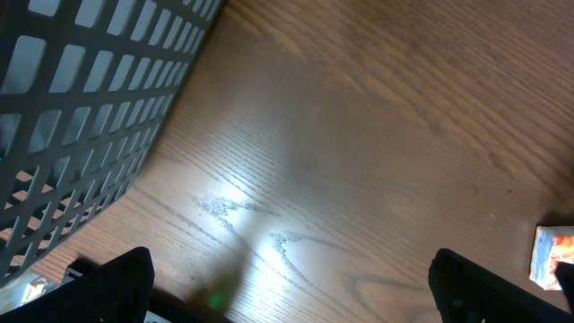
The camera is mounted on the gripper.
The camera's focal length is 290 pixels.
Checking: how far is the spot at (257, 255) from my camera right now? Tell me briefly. The spot at (257, 255) sits about 39.6 cm away.
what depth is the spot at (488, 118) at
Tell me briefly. That's 33.6 cm.
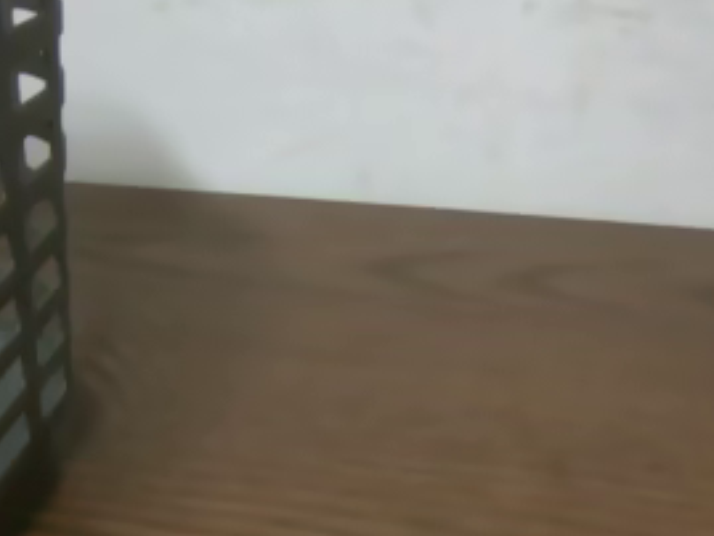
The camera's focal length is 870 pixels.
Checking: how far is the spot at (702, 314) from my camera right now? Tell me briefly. The spot at (702, 314) sits about 49.3 cm away.
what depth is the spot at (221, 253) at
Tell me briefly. That's 55.7 cm.
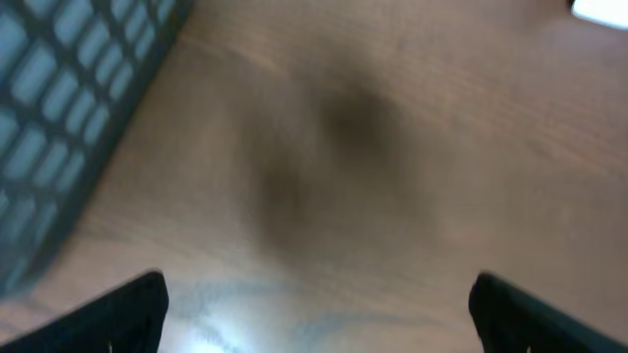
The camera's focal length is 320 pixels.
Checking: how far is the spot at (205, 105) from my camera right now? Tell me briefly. The spot at (205, 105) sits about 28.7 cm away.
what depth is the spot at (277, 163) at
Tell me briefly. That's 28.1 cm.
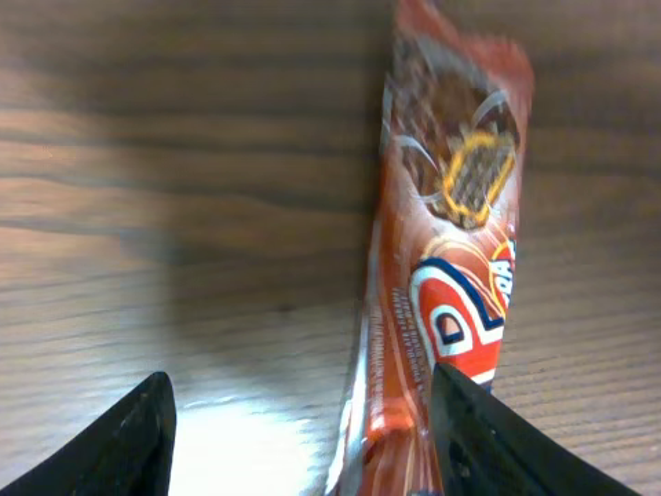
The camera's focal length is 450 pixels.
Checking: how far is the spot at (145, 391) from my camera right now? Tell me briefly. The spot at (145, 391) sits about 8.0 cm away.
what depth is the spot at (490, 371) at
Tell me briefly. That's 12.9 cm.
